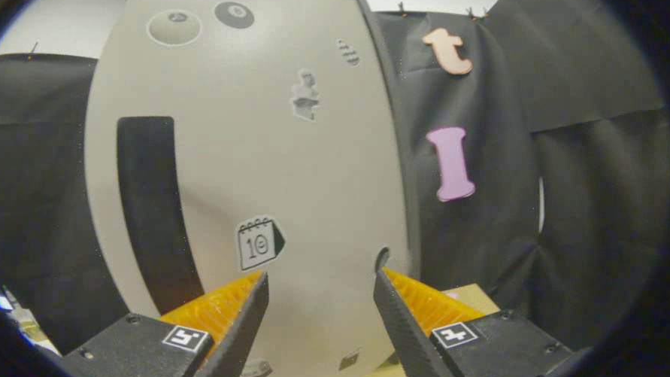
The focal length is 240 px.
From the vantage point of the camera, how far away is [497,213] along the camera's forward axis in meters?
0.821

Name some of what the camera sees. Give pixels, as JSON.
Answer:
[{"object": "black vertical strip", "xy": [152, 206]}, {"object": "small curved notch", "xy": [382, 257]}, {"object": "shoe cabinet", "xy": [244, 154]}]

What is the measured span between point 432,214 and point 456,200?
0.387 feet

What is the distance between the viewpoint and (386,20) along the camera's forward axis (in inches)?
31.95

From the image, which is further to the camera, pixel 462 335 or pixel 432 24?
pixel 432 24

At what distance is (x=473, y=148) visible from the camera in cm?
81.4

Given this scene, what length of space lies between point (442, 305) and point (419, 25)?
1.158 metres

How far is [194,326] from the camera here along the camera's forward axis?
7.6cm

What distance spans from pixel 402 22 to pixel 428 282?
1321mm

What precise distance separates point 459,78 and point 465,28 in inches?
12.83

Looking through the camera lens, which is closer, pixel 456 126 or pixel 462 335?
pixel 462 335

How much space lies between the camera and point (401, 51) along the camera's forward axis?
81.5cm

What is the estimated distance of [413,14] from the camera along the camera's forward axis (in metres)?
0.772

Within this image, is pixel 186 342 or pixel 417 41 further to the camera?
pixel 417 41

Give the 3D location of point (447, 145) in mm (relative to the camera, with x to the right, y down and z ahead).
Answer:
(430, -181, 840)

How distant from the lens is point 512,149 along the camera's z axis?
76.0 cm

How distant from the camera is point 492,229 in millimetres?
837

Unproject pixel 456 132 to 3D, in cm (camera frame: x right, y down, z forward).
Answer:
(47.1, -23.6, 82.0)
